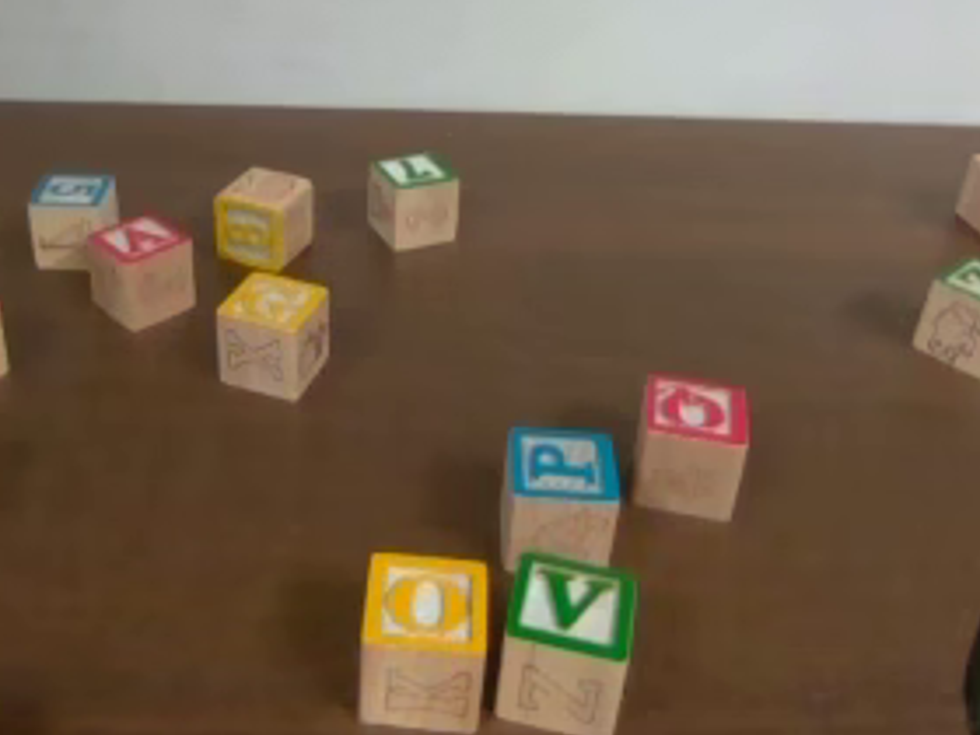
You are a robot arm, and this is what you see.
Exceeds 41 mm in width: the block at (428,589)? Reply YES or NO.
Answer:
NO.
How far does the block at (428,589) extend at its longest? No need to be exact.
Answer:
41 mm.
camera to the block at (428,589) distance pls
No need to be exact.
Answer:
285 mm.
